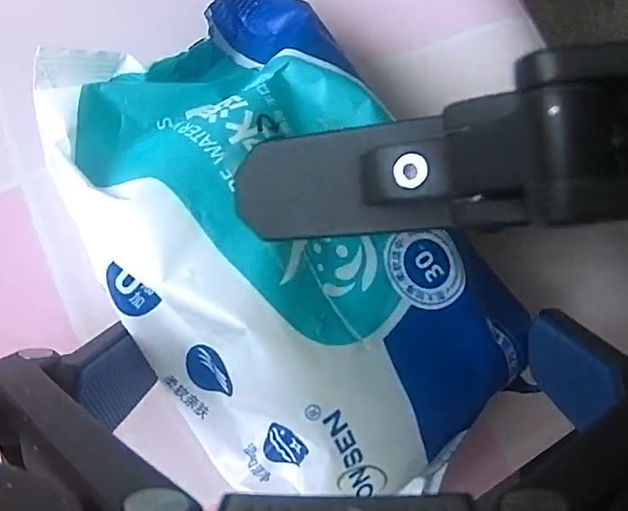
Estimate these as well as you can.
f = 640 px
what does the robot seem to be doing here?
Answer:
it looks like it's lining up to grab or handle the plastic pack.
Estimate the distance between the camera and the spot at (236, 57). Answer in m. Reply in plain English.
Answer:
It's roughly 0.146 m from the lens.
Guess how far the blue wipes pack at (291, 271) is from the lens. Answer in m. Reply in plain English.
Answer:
0.121 m, roughly.
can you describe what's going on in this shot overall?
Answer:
a soft plastic pack in white, teal and dark blue lies on a pale pink and white surface. dark gripper parts reach in from the bottom corners, and a black arm-like piece with a round white-ringed spot comes in from the right, covering part of the pack.
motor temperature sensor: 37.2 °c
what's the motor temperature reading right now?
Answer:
37.2 °c
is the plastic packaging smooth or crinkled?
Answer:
it's crinkled, especially toward the top end.
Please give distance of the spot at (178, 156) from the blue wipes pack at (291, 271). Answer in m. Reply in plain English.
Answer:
Around 0.031 m, point to point.
